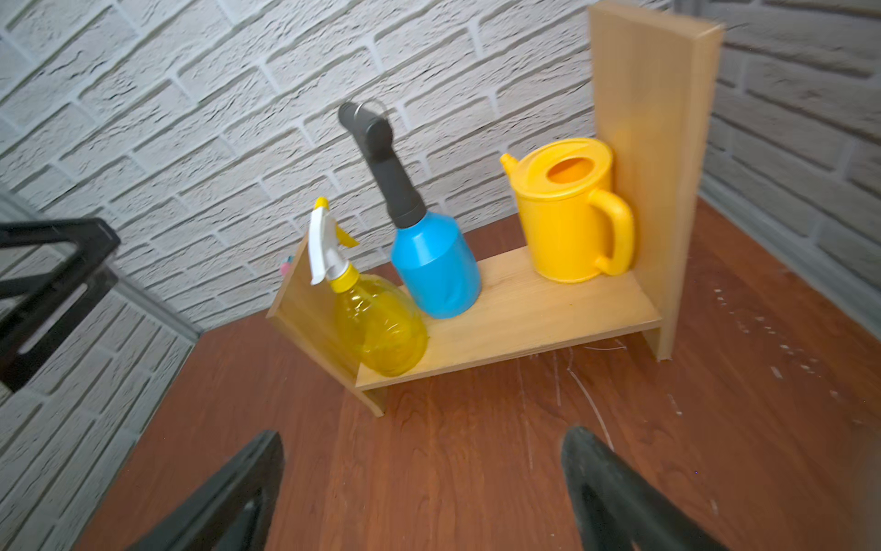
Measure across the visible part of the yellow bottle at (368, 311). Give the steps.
Actual span ~ 18.3 cm
Edge pixels: (308, 240), (414, 364)
Apparent span = sqrt((414 - 308)**2 + (364 - 240)**2) = 163 px
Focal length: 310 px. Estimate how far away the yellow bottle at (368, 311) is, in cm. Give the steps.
Distance = focal length * actual span / apparent span = 310 * 18.3 / 163 = 34.8 cm
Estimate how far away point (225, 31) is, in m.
0.462
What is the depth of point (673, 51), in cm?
17.3
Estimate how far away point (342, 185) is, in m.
0.617
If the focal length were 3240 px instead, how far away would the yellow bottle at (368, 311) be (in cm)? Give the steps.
Distance = focal length * actual span / apparent span = 3240 * 18.3 / 163 = 363.8 cm
